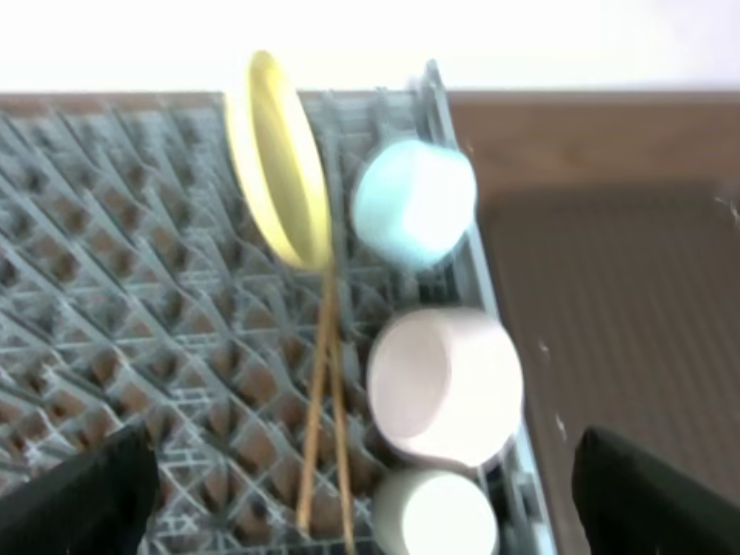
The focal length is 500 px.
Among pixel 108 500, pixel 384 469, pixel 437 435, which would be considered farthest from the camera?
pixel 384 469

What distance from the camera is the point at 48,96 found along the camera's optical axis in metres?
0.60

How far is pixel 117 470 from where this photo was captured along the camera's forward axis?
81mm

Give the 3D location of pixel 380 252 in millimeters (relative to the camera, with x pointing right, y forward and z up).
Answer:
(8, 428, 22)

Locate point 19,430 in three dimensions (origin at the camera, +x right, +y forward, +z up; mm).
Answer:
(-296, 410, -129)

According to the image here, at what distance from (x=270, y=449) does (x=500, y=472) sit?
0.18m

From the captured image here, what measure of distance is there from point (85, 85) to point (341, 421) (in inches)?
20.11

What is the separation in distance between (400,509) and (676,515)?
0.872ft

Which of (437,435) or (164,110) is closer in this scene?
(437,435)

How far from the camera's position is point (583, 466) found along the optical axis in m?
0.09

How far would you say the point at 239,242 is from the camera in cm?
49.4

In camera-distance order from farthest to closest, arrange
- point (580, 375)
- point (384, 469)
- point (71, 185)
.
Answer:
point (71, 185)
point (580, 375)
point (384, 469)

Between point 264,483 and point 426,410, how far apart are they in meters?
0.15

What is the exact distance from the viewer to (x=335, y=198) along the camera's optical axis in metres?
0.52

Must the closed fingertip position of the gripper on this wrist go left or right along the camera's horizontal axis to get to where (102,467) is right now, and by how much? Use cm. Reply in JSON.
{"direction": "left", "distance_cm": 3.8}

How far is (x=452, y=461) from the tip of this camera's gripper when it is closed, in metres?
0.26

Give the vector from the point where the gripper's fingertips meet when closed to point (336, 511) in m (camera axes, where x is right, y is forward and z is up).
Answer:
(-0.022, 0.291, -0.147)

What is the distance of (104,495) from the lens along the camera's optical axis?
0.08m

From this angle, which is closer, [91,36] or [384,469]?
[384,469]

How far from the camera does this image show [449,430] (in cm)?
32.3

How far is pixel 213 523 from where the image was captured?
1.232 ft

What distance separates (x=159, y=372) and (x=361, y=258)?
211mm

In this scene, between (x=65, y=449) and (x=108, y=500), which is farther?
(x=65, y=449)

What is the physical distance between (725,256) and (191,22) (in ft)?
1.98

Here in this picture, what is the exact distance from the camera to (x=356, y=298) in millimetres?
468

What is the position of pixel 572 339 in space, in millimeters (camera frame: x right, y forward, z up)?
(186, 463, -57)

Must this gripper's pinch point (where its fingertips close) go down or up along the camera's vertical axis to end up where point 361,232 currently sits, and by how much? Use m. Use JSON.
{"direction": "up", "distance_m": 0.073}
